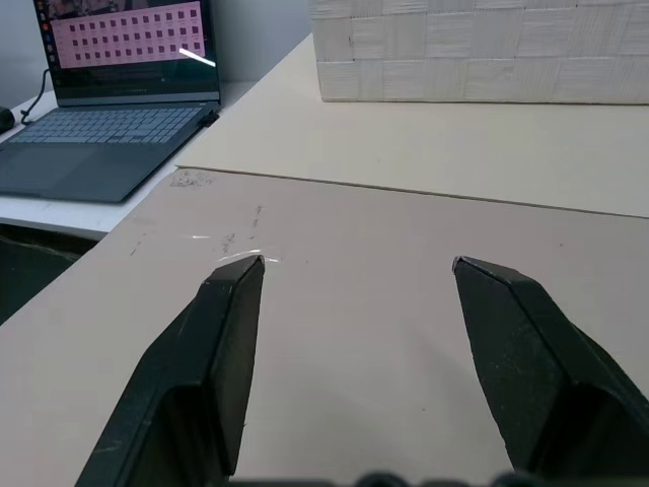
- What's the distance from my viewpoint to the spot at (x=474, y=98) (m)?
- 0.311m.
- Is the spot at (x=577, y=335) nearer to the camera than the spot at (x=117, y=204), or the other way round?
- The spot at (x=577, y=335).
- If I'm looking through this camera, how far away is the spot at (x=370, y=97) (m)?
- 0.338m.
- In this image, which is closer: the spot at (x=489, y=240) or the spot at (x=404, y=102)?
- The spot at (x=489, y=240).
- The spot at (x=117, y=204) and the spot at (x=489, y=240): distance (m)?
- 0.343m.
- Let me know the depth of the spot at (x=174, y=124). [m]
- 0.519m.
- The spot at (x=174, y=124) from the spot at (x=474, y=98), distance (m)?
- 0.378m.
